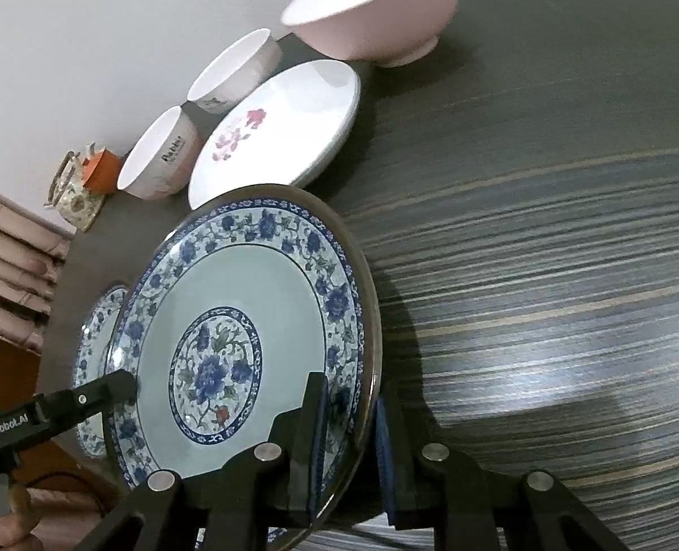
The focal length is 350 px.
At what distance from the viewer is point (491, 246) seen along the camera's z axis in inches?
6.38

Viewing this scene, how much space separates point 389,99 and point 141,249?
0.317 meters

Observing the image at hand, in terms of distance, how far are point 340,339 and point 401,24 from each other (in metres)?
0.210

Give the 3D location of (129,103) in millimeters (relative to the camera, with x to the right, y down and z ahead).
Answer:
(-399, -330, 519)

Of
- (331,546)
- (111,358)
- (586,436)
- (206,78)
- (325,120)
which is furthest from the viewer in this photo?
(206,78)

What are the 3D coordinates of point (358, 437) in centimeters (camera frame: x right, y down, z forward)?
(0.6, 5.2, 10.5)

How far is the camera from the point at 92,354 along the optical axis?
0.333 meters

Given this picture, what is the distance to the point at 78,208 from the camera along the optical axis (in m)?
0.542

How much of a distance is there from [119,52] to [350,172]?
0.527 metres

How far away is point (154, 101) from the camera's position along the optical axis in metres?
0.525

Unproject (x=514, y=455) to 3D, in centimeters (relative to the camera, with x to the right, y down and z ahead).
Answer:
(7.3, 7.5, 12.0)

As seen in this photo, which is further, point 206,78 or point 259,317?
point 206,78

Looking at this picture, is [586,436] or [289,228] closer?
[586,436]

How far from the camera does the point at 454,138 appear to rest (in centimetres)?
19.9

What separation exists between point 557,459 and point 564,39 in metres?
0.286

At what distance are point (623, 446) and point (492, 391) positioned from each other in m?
0.067

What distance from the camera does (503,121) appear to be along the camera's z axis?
0.186m

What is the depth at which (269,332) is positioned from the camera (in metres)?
0.164

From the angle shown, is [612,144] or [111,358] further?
[111,358]

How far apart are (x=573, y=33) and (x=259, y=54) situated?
283 millimetres

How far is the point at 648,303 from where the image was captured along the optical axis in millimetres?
110

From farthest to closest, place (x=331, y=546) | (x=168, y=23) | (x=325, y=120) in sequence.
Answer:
(x=168, y=23) → (x=325, y=120) → (x=331, y=546)

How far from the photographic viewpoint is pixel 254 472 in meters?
0.069
